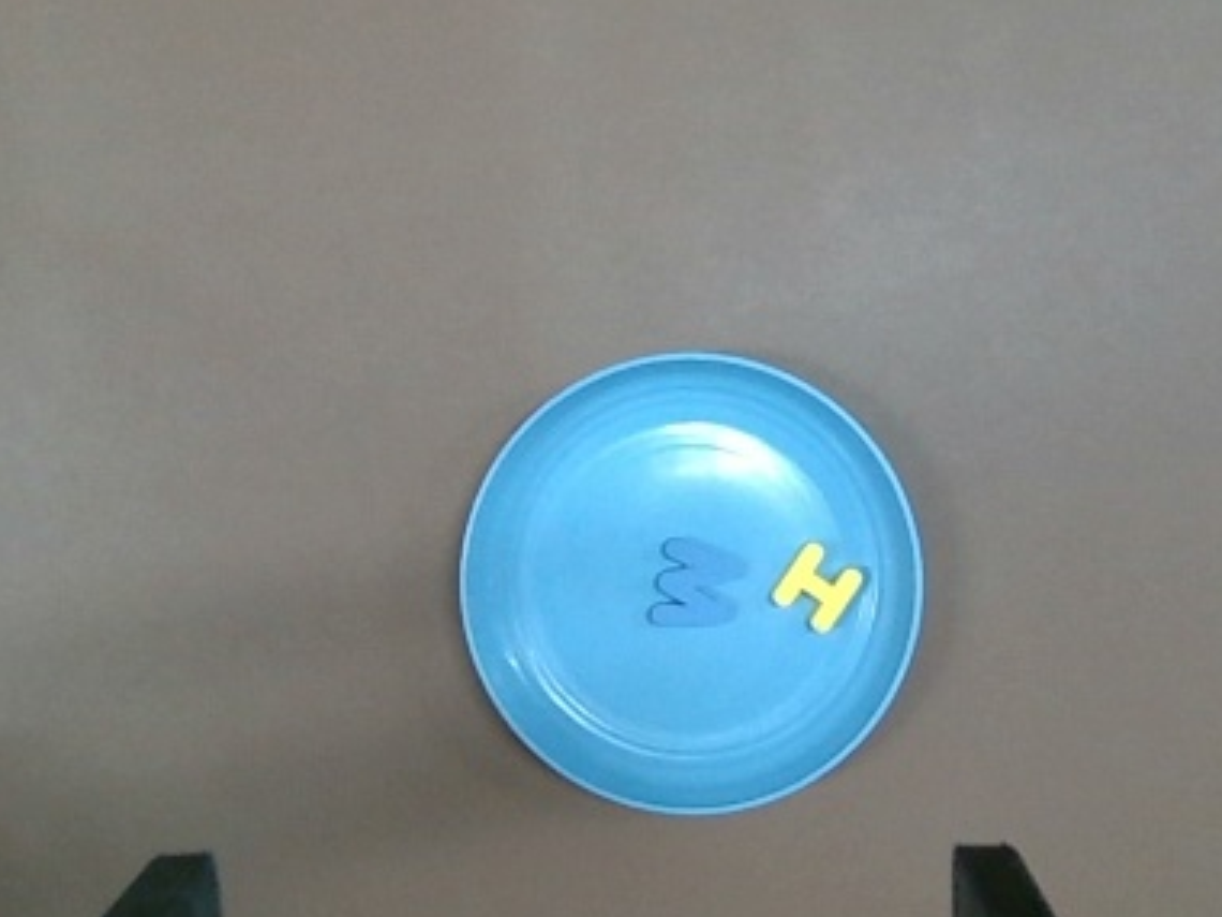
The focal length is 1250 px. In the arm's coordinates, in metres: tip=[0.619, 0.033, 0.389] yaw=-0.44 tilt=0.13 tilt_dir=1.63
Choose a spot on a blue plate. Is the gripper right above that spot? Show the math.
Blue plate: at (689, 571)
Going straight down, the gripper lands at: (695, 547)
Gap right in the image: about -0.003 m
Gap up in the image: about -0.010 m
Image right, in the arm's axes = (cos(yaw), sin(yaw)) = (cos(-0.44), sin(-0.44)) = (0.905, -0.426)
Image up, in the arm's axes = (-sin(yaw), cos(yaw)) = (0.426, 0.905)
Move = gap right * image right + gap up * image up = -0.003 * (0.905, -0.426) + (-0.010) * (0.426, 0.905) = (-0.007, -0.008) m
New position = tip + move = (0.619, 0.033) + (-0.007, -0.008) = (0.612, 0.025) m
Distance to move = sqrt((-0.007)^2 + (-0.008)^2) = 0.011 m
Lined up (within 0.02 m)? 0.011 < 0.02, so yes
